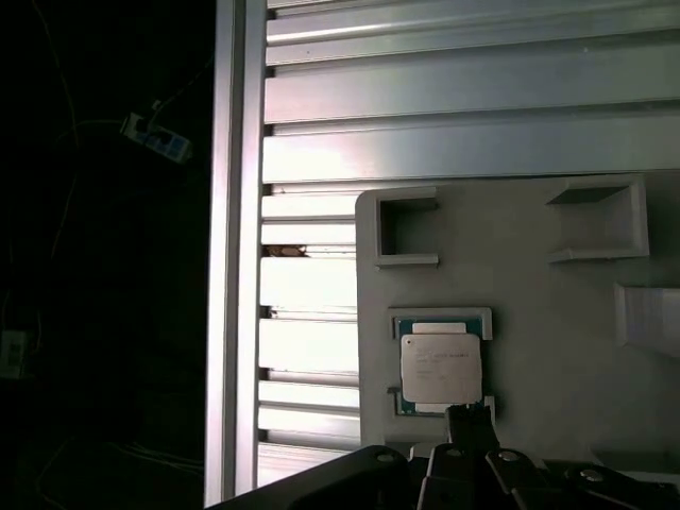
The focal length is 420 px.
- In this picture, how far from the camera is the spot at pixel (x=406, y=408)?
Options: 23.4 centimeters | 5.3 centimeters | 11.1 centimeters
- 23.4 centimeters
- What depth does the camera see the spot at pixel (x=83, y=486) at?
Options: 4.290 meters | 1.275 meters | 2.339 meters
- 1.275 meters
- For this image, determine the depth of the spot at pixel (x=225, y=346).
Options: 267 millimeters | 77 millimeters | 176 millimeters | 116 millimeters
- 267 millimeters
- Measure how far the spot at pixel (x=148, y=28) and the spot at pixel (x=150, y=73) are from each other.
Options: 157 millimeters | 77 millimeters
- 157 millimeters
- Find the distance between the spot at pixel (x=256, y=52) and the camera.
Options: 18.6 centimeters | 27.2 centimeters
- 27.2 centimeters
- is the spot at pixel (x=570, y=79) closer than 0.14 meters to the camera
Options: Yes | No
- No
